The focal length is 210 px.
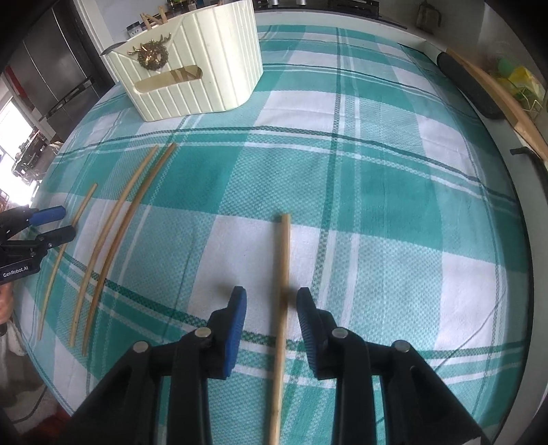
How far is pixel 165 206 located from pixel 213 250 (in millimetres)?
64

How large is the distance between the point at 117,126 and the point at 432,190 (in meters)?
0.428

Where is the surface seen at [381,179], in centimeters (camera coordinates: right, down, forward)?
(9.1, -4.7, 15.2)

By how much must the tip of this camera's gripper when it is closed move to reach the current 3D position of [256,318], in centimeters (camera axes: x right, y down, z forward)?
(-1.0, 1.5, -0.4)

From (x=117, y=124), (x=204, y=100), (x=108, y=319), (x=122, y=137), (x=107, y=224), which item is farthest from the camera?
(x=117, y=124)

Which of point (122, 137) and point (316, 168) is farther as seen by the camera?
point (122, 137)

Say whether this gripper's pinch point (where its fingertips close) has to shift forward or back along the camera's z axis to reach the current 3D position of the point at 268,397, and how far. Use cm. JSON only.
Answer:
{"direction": "back", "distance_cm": 2.5}

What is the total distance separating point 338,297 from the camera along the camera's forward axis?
0.124 m

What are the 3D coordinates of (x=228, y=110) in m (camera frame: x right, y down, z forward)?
(-0.047, -0.143, 0.205)

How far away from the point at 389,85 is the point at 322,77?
103mm

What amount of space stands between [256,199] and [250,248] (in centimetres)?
3.8

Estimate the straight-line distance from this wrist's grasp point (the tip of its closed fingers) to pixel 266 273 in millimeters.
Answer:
15

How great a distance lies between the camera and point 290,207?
0.151 metres

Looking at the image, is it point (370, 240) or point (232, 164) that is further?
point (232, 164)

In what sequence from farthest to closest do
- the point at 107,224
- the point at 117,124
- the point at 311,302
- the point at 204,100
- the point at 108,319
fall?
the point at 117,124
the point at 204,100
the point at 107,224
the point at 108,319
the point at 311,302

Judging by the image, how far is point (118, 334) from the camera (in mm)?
125

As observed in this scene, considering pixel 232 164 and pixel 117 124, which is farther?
pixel 117 124

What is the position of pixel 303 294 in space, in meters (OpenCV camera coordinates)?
(0.019, 0.032, 0.114)

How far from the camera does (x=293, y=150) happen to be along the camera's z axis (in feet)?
0.559

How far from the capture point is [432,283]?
0.117 meters

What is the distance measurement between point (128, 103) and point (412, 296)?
49.2 centimetres

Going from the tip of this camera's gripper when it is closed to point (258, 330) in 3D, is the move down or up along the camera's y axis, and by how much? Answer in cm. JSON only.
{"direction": "down", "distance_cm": 2.2}

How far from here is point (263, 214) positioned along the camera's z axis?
0.151 metres

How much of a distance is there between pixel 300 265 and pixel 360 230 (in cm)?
4.9

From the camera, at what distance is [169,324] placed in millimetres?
127

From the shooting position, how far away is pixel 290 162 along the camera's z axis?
0.166 meters

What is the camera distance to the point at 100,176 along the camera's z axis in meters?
0.198
